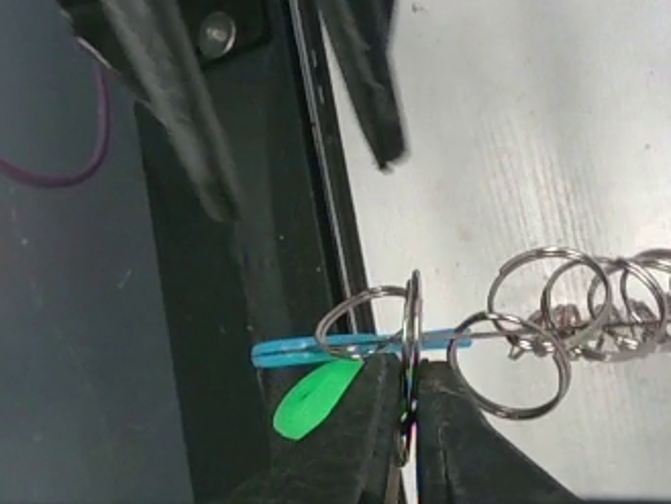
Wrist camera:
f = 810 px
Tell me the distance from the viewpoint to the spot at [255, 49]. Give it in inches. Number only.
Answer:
20.9
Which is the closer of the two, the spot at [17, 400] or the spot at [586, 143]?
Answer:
spot at [586, 143]
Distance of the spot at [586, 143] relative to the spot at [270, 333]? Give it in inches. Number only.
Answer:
8.9
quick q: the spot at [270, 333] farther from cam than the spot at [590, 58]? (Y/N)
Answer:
Y.
